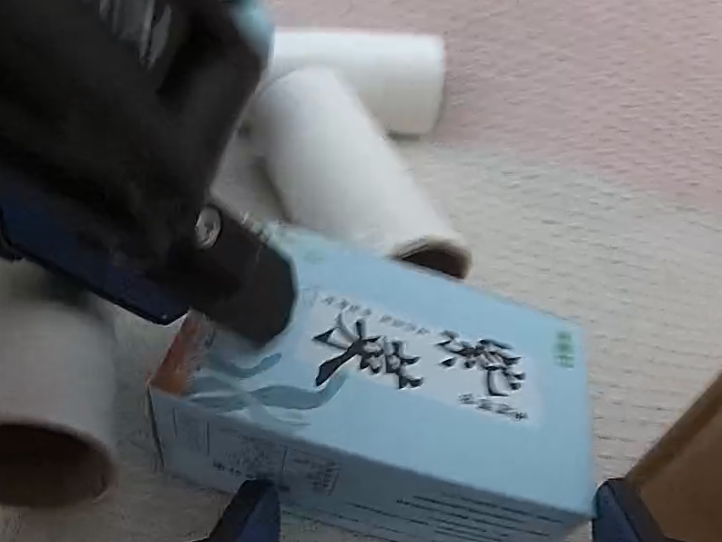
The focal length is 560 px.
Find the true width of the light blue box at <415, 407>. Answer in centimeters. No need to be exact.
That'd be about 7 centimeters.
the depth at the light blue box at <415, 407> (centimeters)? No need to be exact.
Roughly 12 centimeters.
